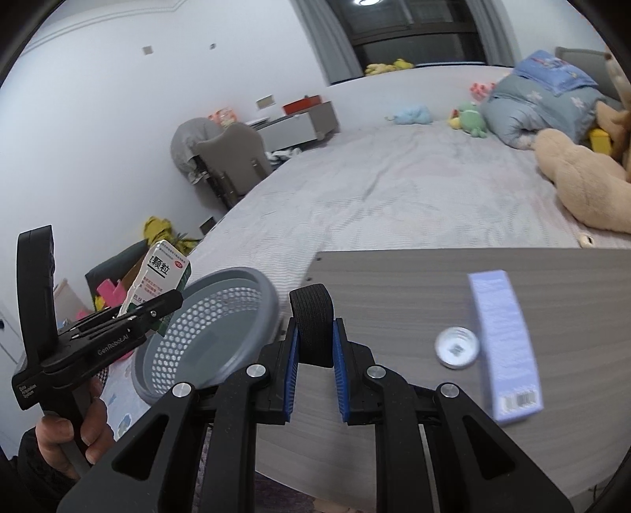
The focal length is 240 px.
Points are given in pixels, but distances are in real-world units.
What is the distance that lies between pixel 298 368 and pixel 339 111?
1762 mm

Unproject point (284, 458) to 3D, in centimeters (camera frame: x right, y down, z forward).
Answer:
(-2.8, 17.4, 16.4)

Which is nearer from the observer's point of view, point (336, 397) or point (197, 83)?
point (336, 397)

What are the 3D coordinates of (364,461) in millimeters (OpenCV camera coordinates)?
(40, 160, 145)

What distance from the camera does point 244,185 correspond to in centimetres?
147.7

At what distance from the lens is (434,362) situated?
191mm

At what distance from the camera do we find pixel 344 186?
789mm

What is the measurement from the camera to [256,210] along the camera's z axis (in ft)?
2.914

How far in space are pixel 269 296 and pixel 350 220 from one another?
1.241 ft

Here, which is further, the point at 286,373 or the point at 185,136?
the point at 185,136

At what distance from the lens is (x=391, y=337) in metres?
0.230

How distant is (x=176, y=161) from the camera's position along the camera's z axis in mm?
1440

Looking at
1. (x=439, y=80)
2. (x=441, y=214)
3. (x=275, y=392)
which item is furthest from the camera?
(x=439, y=80)

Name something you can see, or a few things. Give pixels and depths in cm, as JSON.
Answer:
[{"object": "basket", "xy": [237, 284], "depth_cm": 40.3}, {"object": "small round tin", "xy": [458, 348], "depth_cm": 19.0}, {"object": "lilac box", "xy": [503, 343], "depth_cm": 14.6}, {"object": "carton", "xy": [162, 280], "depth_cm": 18.4}, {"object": "grey wooden table", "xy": [394, 284], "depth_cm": 28.1}]

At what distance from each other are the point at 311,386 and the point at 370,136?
139.3 cm

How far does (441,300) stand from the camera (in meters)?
0.239

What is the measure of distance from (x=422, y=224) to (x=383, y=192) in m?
0.212

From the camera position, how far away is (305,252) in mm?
568
